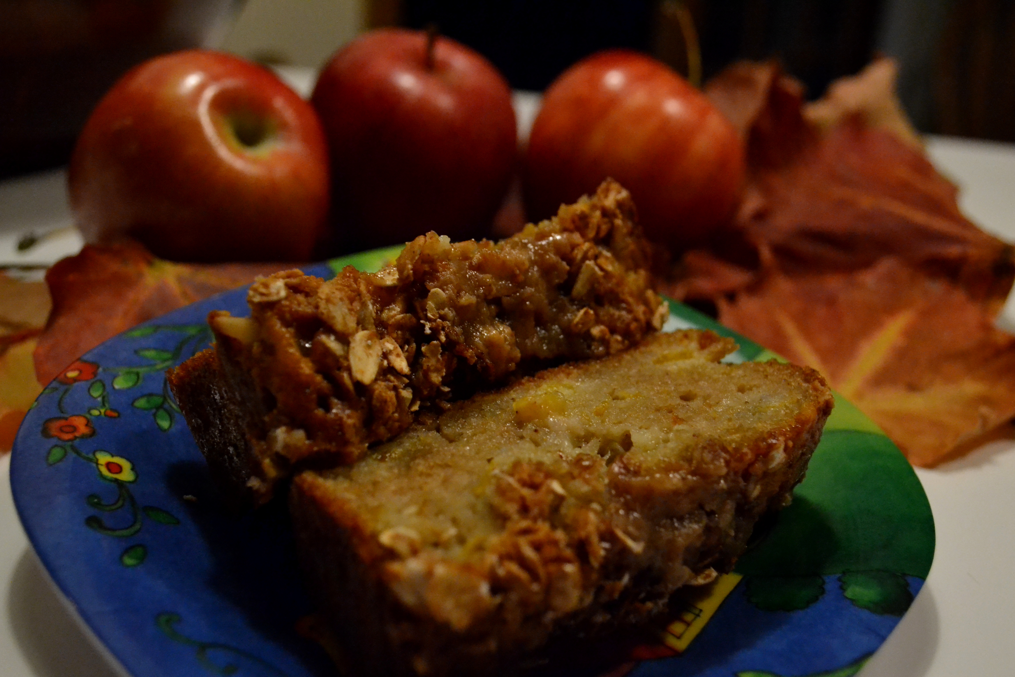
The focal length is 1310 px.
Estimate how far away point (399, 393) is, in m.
0.258
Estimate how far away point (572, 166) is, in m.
0.435
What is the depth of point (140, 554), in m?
0.241
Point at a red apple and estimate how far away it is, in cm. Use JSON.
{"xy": [202, 163], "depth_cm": 36.6}
